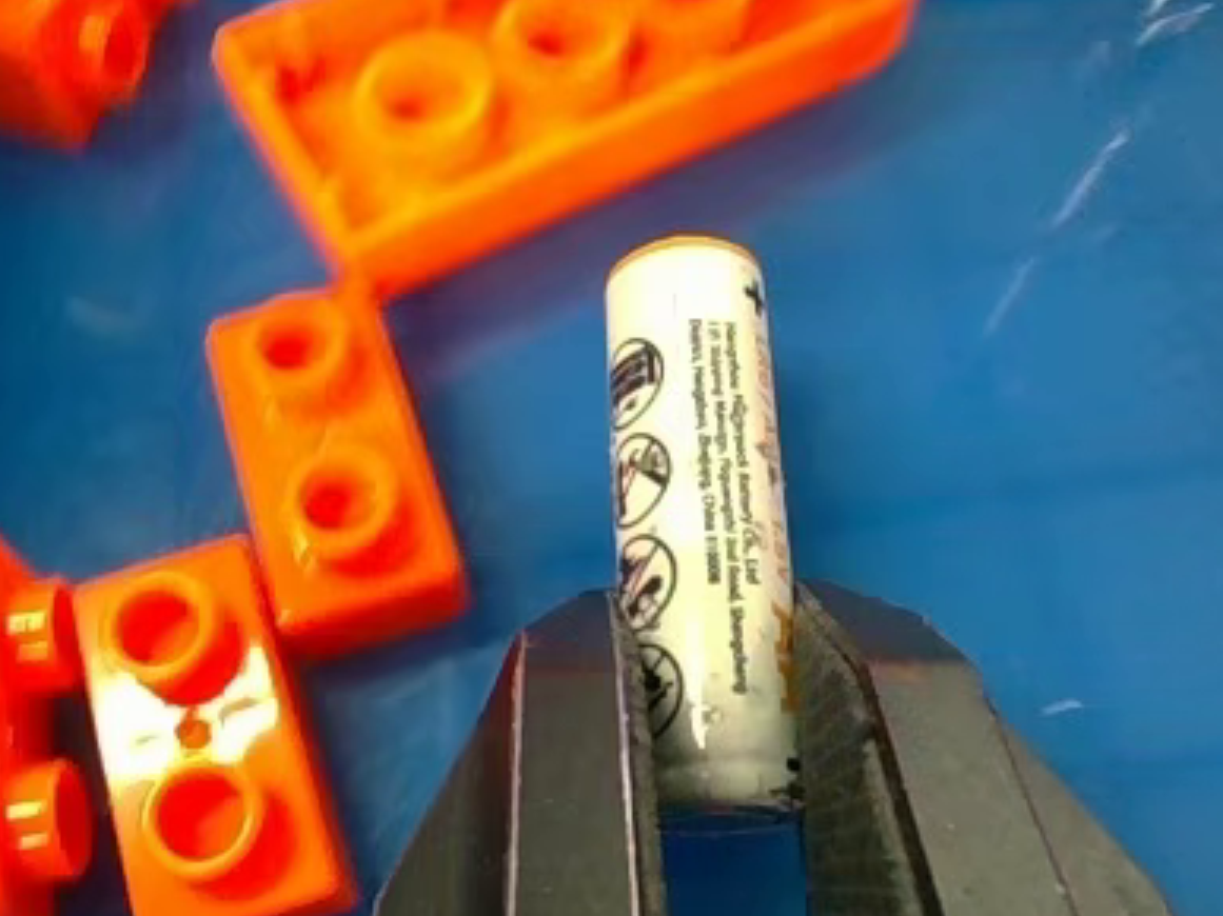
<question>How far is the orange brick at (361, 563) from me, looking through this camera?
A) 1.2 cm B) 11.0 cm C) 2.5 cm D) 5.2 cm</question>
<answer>B)</answer>
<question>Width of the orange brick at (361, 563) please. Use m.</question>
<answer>0.017 m</answer>
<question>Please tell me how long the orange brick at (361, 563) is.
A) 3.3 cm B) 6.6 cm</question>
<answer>A)</answer>
